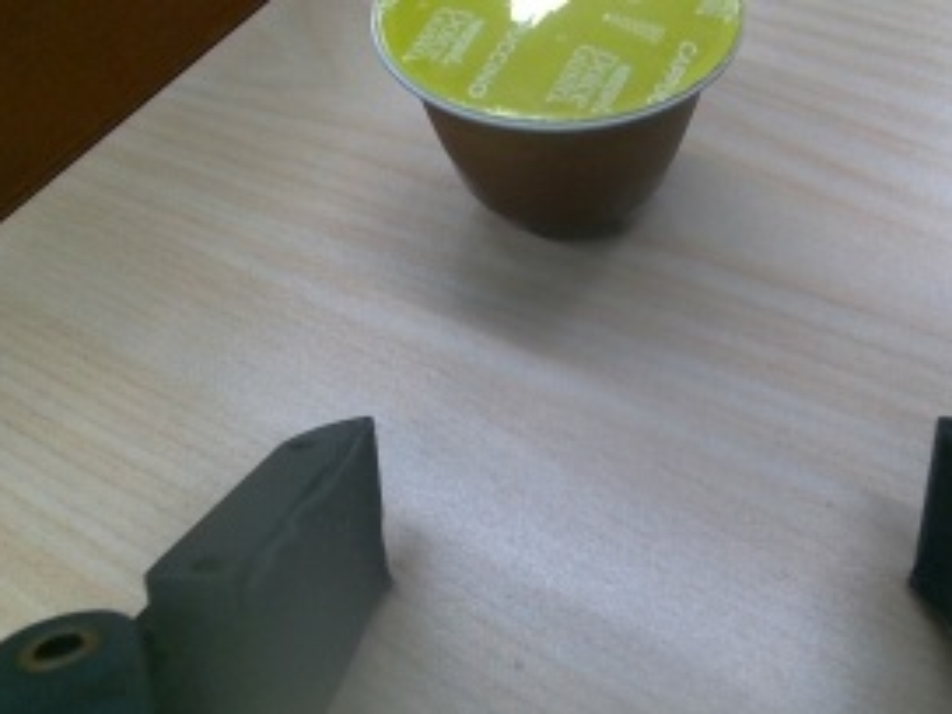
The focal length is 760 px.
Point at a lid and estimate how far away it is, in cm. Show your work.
Pixel: (519, 61)
Endpoints: (386, 64), (722, 64)
Apparent span = 722 - 386 = 336 px
Real span ~ 4.5 cm
Distance = focal length * real span / apparent span = 760 * 4.5 / 336 = 10.2 cm
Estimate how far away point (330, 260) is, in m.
0.13
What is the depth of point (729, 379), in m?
0.12
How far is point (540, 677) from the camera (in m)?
0.10
